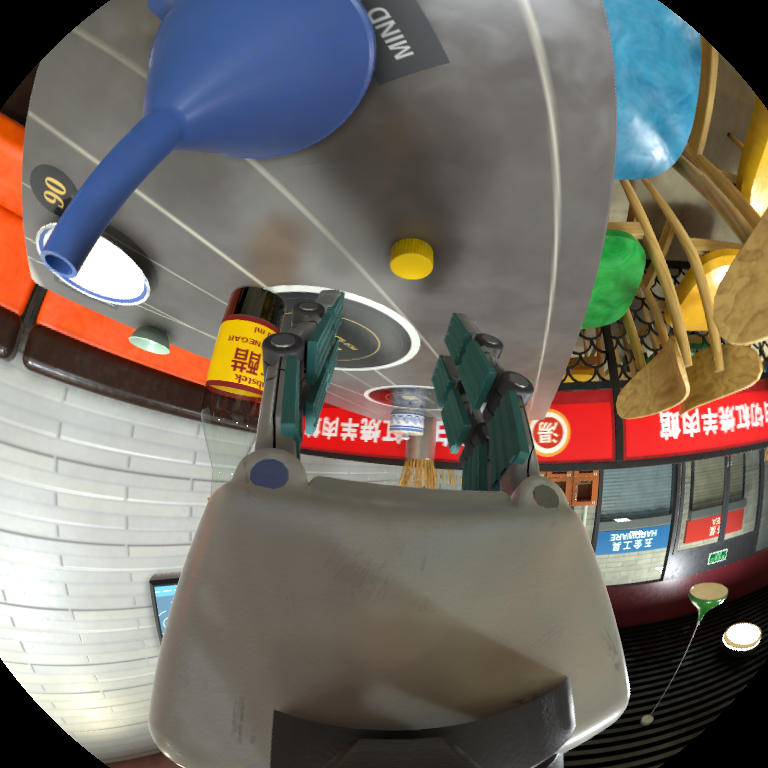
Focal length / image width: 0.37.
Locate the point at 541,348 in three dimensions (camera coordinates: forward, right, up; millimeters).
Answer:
(339, 211, 48)

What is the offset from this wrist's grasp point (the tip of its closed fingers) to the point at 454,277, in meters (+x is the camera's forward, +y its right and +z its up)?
(0.079, 0.056, 0.076)

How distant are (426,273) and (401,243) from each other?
30mm

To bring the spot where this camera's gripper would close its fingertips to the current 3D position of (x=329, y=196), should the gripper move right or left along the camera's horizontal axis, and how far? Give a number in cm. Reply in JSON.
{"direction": "left", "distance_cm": 3.9}

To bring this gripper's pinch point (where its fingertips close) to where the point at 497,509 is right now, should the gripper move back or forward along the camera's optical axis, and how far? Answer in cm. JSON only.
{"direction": "back", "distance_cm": 9.5}

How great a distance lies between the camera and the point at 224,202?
14.9cm

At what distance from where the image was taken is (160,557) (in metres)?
0.773

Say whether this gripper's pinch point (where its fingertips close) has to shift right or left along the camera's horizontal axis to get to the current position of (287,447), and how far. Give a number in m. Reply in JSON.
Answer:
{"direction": "left", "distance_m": 0.027}

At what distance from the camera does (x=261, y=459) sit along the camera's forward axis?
0.053 metres

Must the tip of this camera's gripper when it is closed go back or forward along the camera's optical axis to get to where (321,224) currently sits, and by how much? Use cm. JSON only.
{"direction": "forward", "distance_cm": 3.0}

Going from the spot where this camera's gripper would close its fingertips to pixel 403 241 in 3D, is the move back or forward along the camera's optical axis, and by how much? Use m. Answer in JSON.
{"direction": "forward", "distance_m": 0.040}

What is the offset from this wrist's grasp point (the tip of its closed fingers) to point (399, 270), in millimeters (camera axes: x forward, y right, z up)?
(54, 7, 70)

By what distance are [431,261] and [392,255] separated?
29mm

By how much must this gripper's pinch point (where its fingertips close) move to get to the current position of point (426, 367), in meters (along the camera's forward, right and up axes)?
(0.317, 0.066, 0.012)

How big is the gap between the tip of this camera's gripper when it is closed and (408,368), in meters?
0.333

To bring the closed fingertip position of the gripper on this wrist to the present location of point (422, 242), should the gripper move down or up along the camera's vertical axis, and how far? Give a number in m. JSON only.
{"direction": "up", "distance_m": 0.087}

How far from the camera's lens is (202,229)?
0.567 feet

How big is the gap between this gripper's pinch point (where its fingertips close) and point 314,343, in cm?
5.9

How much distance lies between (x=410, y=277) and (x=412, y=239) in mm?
32

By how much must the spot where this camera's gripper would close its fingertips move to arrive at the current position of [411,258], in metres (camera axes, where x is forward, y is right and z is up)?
(0.039, 0.015, 0.073)
